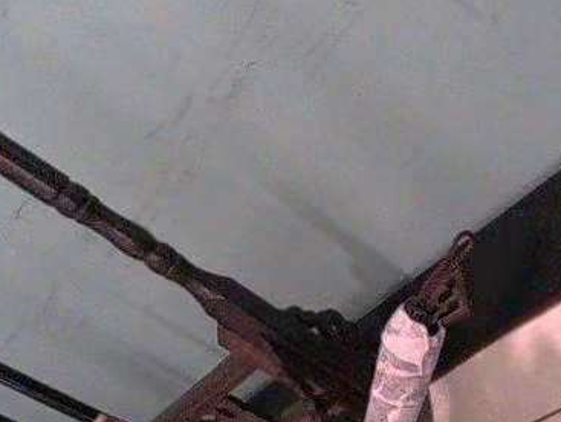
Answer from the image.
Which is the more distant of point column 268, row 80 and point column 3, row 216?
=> Point column 3, row 216.
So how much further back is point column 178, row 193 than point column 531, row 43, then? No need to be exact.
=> 7 cm.
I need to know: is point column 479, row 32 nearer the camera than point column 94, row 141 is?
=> Yes.
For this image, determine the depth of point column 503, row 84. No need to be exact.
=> 32 cm.
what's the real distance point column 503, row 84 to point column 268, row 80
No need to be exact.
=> 13 cm.
